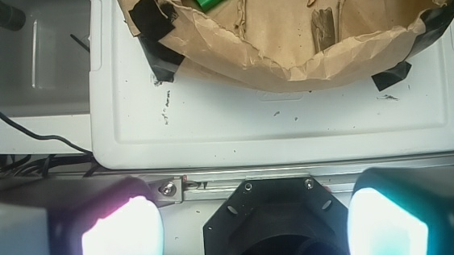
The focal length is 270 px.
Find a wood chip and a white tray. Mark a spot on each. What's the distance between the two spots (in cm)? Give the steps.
Wood chip: at (324, 30), depth ~ 27.4 cm
White tray: at (283, 128), depth ~ 28.2 cm
Offset in the image plane ~ 11.1 cm
Depth offset = 28.2 - 27.4 = 0.8 cm
Straight-line distance = sqrt(offset in the image plane**2 + depth offset**2) = sqrt(11.1**2 + 0.8**2) = 11.1 cm
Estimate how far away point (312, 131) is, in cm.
28.1
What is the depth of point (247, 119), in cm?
28.4
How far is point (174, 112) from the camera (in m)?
0.287
